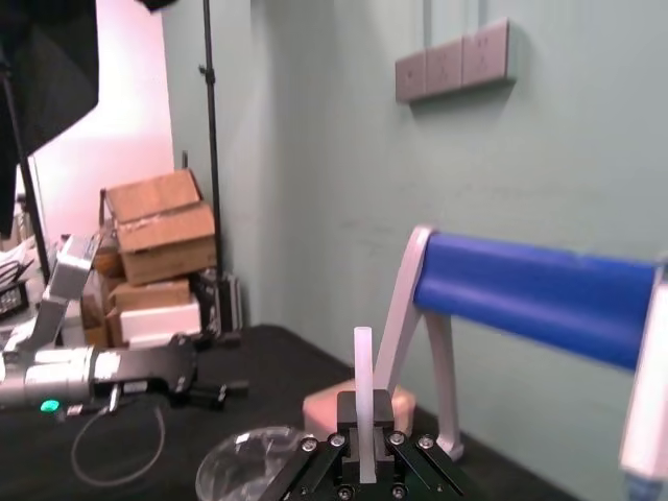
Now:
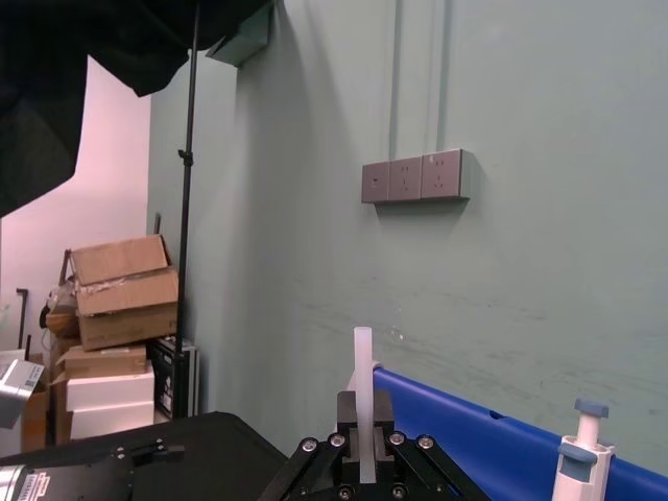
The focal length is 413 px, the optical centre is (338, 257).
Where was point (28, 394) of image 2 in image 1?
[88, 265]
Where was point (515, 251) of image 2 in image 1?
[570, 130]
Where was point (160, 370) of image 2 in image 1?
[203, 301]
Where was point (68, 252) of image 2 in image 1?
[103, 192]
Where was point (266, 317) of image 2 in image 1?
[302, 239]
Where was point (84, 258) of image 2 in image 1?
[119, 196]
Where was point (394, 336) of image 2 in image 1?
hidden
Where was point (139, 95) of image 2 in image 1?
[150, 10]
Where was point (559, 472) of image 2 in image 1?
[660, 285]
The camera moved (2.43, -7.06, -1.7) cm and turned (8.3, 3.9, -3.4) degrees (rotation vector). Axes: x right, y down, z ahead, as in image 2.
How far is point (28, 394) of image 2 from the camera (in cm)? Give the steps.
Match in image 1: (88, 265)
Lens distortion: small
With the camera's turn undone = (88, 265) rotated by (-8.3, -3.9, 3.4) degrees = (43, 311)
Shift in y = 311 - 394 = -83 px
Pixels from centre = 311 - 257 = 54 px
Depth = (focal length * move down - pixels from centre * move ahead) / shift = (413 * (-7.06) - 54 * (-1.7)) / (-83) = (-2915.78 - (-91.8)) / (-83) = -2823.98 / (-83) = 34.0 cm
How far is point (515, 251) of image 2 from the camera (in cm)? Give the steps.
Match in image 1: (570, 130)
Lens distortion: small
With the camera's turn undone = (570, 130) rotated by (-8.3, -3.9, 3.4) degrees = (533, 208)
Shift in y = 208 - 251 = -43 px
Pixels from centre = 208 - 257 = -49 px
Depth = (focal length * move down - pixels from centre * move ahead) / shift = (413 * (-7.06) - (-49) * (-1.7)) / (-43) = (-2915.78 - 83.3) / (-43) = -2999.08 / (-43) = 69.7 cm
